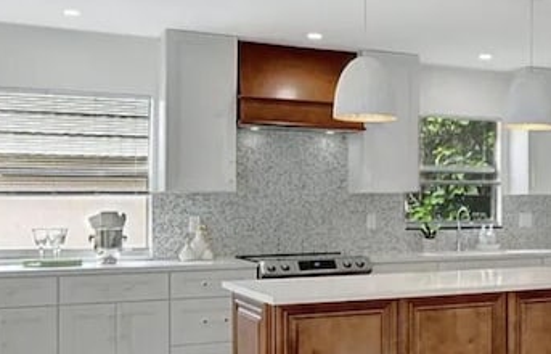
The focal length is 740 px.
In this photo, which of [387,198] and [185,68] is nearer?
[185,68]

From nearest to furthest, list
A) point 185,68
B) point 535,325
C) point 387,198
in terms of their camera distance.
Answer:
1. point 535,325
2. point 185,68
3. point 387,198

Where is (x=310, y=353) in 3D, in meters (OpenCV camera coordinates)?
(0.17, 0.85, 3.59)

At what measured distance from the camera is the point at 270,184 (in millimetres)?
5870

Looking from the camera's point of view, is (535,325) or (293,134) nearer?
(535,325)

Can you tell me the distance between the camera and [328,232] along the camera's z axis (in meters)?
6.06

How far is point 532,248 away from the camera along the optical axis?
274 inches

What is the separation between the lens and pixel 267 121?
216 inches

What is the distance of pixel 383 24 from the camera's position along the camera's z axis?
498cm

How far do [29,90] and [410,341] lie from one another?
3164mm

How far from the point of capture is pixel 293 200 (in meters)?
5.94

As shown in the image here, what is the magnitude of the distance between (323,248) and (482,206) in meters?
1.78

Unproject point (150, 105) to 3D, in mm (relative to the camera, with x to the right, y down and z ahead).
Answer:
(-946, -541, 5595)

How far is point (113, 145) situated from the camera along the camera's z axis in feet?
18.1

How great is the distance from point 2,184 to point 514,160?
4426 mm

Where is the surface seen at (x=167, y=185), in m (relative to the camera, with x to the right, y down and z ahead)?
(-0.76, 0.06, 5.23)

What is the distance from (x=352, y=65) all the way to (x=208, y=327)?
223 cm

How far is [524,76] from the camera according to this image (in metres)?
4.17

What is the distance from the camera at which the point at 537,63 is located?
6393mm

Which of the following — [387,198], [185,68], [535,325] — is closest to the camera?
[535,325]

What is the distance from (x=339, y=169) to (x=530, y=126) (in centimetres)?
216

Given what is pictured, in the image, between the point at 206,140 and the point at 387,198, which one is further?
the point at 387,198

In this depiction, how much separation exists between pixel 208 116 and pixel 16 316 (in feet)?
6.10
